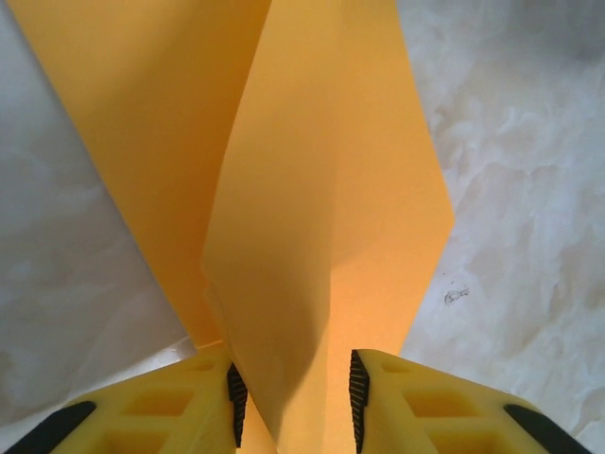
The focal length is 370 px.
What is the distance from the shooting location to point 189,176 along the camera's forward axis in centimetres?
9.7

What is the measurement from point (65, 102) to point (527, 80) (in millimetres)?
163

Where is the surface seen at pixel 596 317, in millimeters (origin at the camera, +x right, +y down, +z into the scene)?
(172, 50, 211)

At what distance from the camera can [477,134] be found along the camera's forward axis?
141 mm

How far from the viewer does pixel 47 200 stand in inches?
3.33

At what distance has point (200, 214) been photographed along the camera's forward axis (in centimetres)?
10.0

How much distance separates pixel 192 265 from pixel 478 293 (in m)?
0.123

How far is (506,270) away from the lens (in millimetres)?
165

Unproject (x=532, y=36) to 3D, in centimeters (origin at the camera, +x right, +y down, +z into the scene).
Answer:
(9.3, -7.6, 14.5)

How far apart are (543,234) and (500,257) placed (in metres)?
0.030

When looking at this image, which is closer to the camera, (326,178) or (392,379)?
(392,379)

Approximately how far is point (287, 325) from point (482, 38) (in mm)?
124

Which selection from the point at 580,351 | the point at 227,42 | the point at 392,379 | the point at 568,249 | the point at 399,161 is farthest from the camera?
the point at 580,351

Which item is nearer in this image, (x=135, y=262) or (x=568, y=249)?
(x=135, y=262)

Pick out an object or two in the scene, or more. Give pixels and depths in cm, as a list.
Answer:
- paper (320, 189): 9.8 cm

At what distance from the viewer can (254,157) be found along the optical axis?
0.085m

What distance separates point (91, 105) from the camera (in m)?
0.084

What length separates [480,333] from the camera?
165mm
